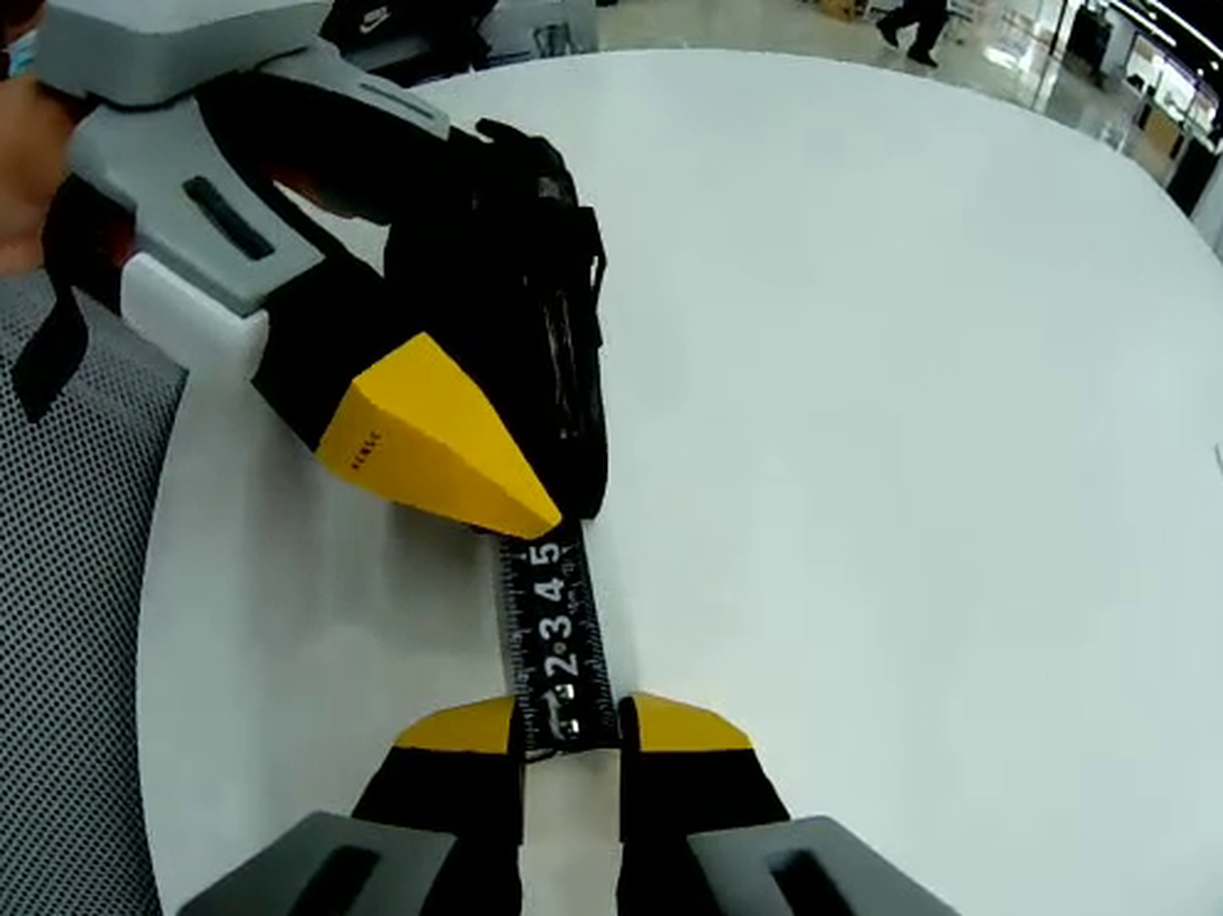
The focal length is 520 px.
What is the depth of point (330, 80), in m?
0.124
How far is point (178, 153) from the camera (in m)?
0.076
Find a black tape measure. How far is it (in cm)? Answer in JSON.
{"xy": [554, 656], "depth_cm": 10.9}
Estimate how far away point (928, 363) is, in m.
0.172
